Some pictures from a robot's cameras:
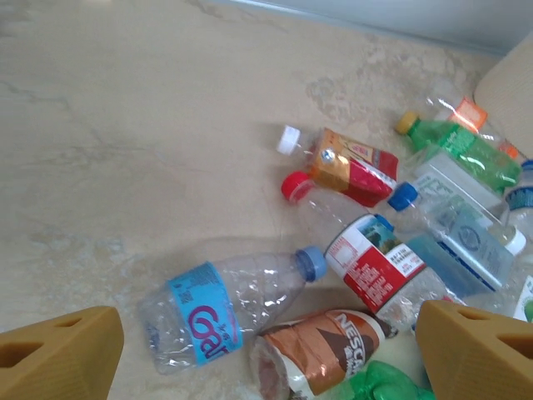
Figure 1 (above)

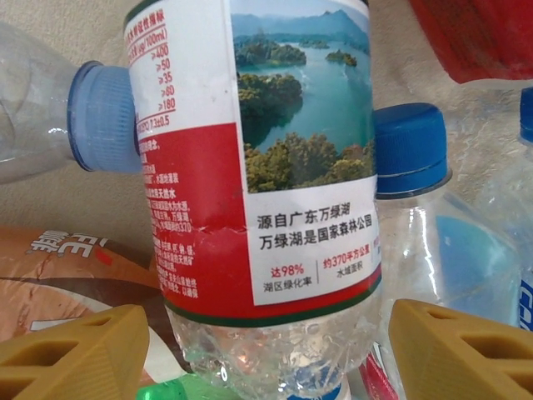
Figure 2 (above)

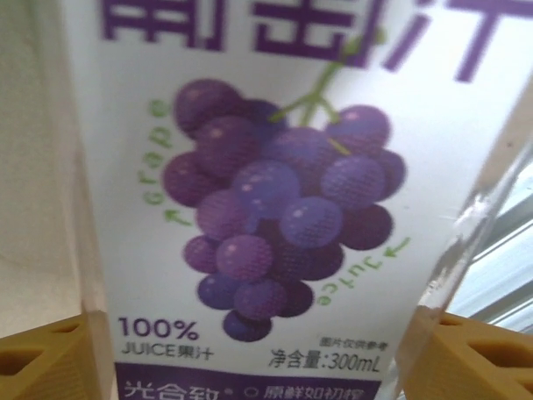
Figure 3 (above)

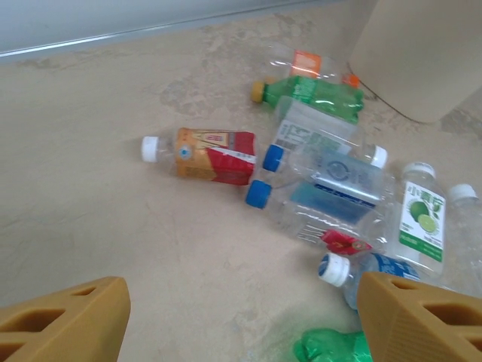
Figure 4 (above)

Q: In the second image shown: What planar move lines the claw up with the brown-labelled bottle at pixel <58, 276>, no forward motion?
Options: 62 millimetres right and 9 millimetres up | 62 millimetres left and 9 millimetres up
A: 62 millimetres left and 9 millimetres up
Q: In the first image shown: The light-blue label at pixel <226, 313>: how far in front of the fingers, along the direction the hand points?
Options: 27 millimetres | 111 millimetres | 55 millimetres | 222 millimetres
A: 111 millimetres
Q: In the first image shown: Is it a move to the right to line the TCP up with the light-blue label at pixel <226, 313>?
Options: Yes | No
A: No
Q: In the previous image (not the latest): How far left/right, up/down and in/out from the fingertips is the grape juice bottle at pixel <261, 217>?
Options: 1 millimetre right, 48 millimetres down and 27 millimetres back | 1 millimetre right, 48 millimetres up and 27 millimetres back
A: 1 millimetre right, 48 millimetres up and 27 millimetres back
